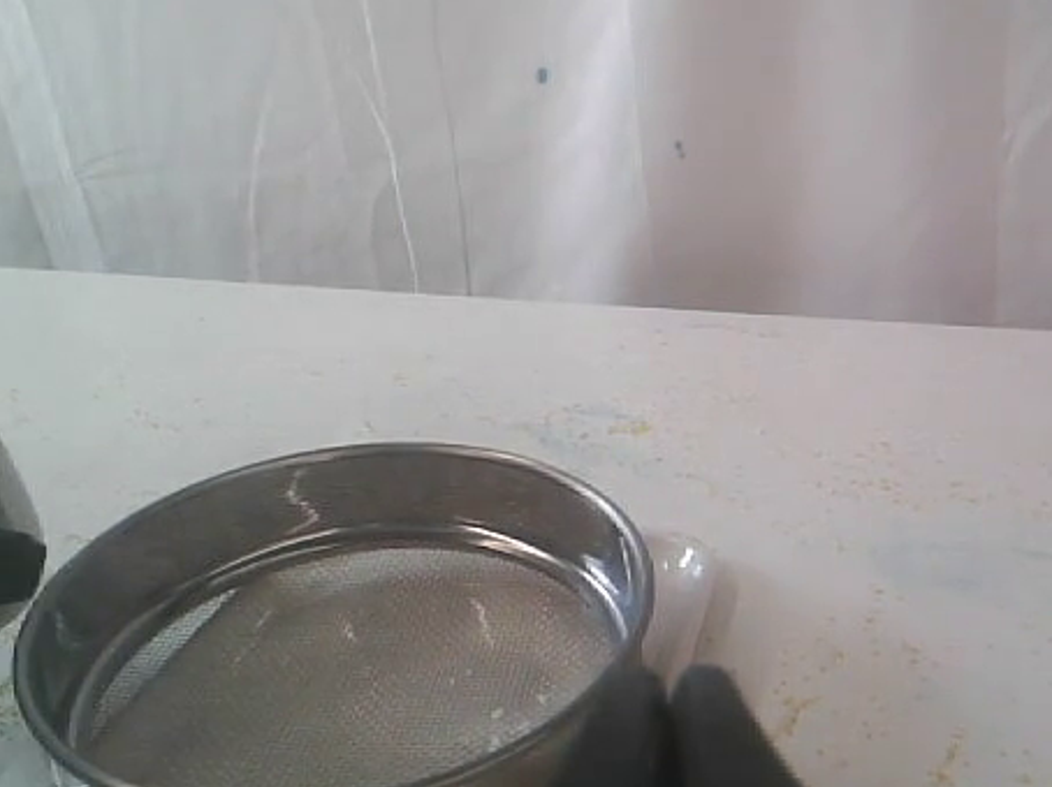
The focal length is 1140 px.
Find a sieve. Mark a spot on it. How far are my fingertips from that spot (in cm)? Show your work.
Where the fingertips would meet: pixel (661, 774), depth ≈ 12.0 cm
Sieve: pixel (302, 686), depth ≈ 42.2 cm
Ahead = object depth − fingertip depth = 42.2 − 12.0 = 30.2 cm
Right of the fingertips ≈ -12.8 cm
Down from the fingertips ≈ 5.2 cm
Total distance = √(ahead² + right² + down²) = √(30.2² + (-12.8)² + 5.2²) = 33.2 cm
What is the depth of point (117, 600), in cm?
42.3
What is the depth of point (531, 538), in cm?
47.1
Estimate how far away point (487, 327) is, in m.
0.758
